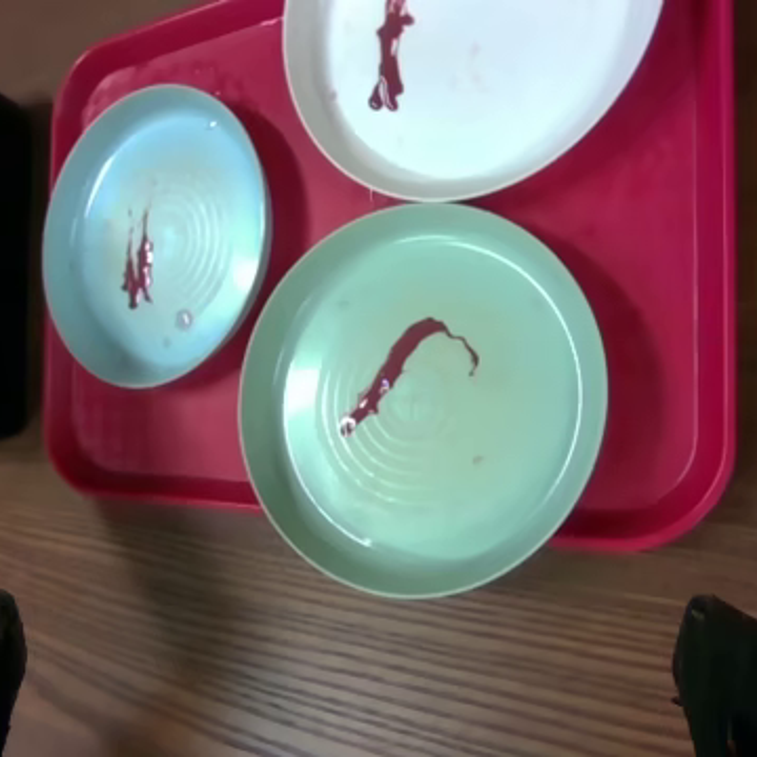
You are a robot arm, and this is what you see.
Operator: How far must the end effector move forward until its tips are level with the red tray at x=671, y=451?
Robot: Around 18.0cm forward.
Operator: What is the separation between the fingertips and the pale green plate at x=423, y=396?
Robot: Around 24.2cm to the pale green plate.
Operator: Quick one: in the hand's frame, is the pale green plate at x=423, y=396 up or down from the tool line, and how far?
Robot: It's 7.6cm down.
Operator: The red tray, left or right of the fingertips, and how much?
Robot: Looks like 13.7cm right.
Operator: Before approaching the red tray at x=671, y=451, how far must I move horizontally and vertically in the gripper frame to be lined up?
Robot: The gripper should go 13.7cm right and 7.8cm down.
